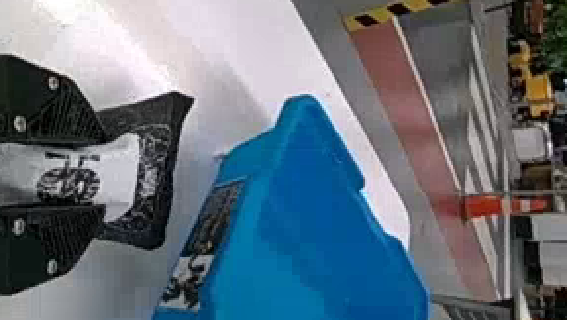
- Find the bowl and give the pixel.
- I don't see the bowl anywhere in the frame.
